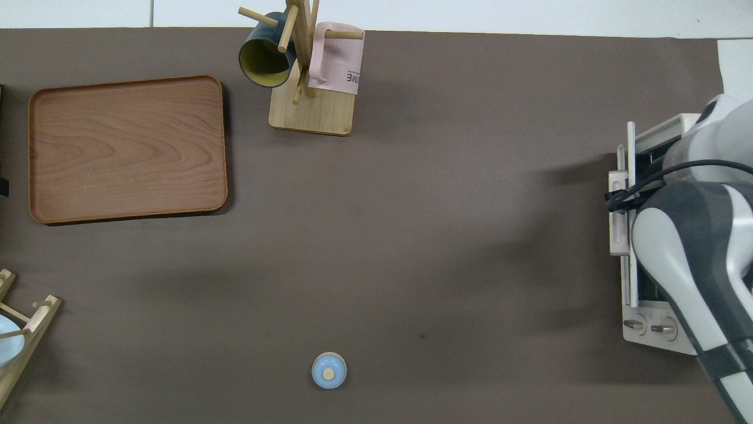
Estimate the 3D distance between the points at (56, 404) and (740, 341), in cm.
98.2
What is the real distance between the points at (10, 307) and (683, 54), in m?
1.389
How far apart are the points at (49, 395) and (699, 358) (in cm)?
96.6
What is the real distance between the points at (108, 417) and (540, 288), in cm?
83.5
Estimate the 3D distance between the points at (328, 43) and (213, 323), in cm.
53.3
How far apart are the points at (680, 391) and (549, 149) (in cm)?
51.2
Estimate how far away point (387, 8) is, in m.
0.891
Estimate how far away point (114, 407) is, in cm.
81.3
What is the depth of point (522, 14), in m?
0.893
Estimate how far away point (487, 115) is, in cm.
87.7
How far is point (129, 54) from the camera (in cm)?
88.2
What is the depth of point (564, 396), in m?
0.827
